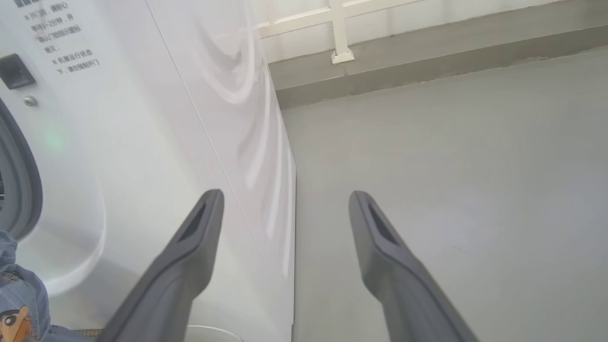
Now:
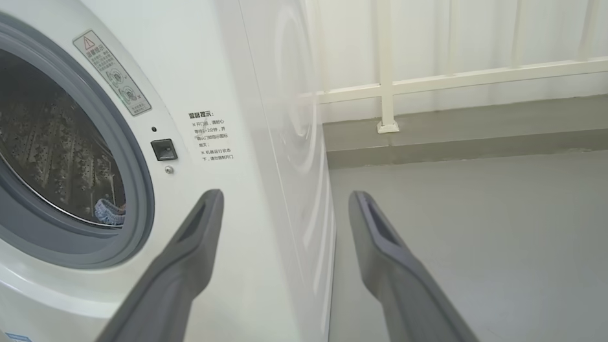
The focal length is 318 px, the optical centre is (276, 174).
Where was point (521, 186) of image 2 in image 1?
[481, 103]
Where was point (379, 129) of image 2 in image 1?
[334, 59]
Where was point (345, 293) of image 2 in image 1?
[309, 233]
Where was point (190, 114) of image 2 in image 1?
[17, 2]
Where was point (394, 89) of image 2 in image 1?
[345, 12]
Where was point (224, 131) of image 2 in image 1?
[73, 22]
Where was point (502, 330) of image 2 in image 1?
[470, 248]
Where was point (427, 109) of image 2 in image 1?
[381, 33]
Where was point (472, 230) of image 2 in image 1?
[434, 152]
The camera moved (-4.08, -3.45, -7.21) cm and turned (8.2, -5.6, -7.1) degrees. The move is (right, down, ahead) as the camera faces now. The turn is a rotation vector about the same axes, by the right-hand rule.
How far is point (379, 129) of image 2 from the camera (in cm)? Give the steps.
Match in image 1: (334, 59)
Lens distortion: small
Without the rotation = (334, 59) rotated by (-8.2, 5.6, 7.1) degrees = (375, 116)
Parallax in y = 116 - 129 = -13 px
Pixels from centre = 116 - 174 = -58 px
Depth = (focal length · move down - pixels from centre · move ahead) / parallax = (318 · (-3.45) - (-58) · (-7.21)) / (-13) = (-1097.1 - 418.18) / (-13) = -1515.28 / (-13) = 116.6 cm
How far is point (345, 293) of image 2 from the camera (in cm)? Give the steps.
Match in image 1: (309, 233)
Lens distortion: small
Without the rotation = (309, 233) rotated by (-8.2, 5.6, 7.1) degrees = (332, 289)
Parallax in x = 332 - 345 = -13 px
Pixels from centre = 332 - 276 = 56 px
Depth = (focal length · move right - pixels from centre · move ahead) / parallax = (318 · (-4.08) - 56 · (-7.21)) / (-13) = (-1297.44 - (-403.76)) / (-13) = -893.68 / (-13) = 68.7 cm
